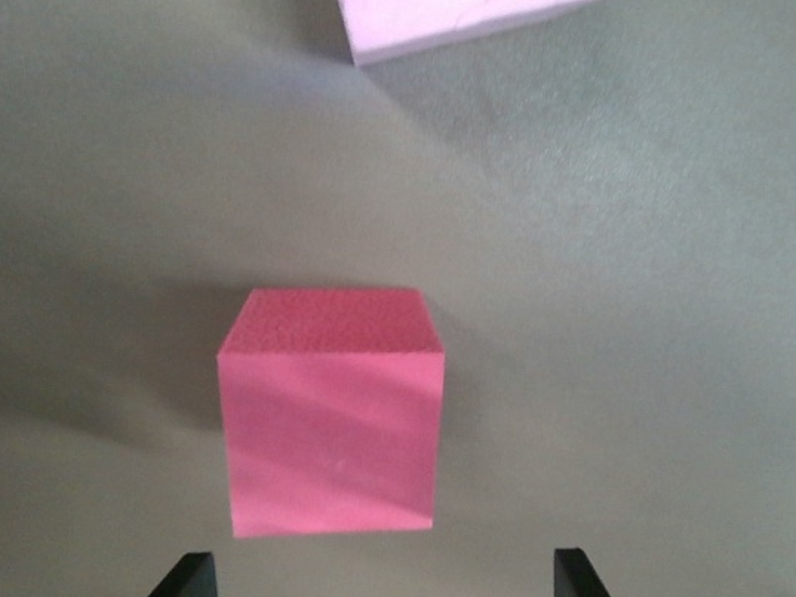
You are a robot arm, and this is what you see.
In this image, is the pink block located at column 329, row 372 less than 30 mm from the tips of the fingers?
no
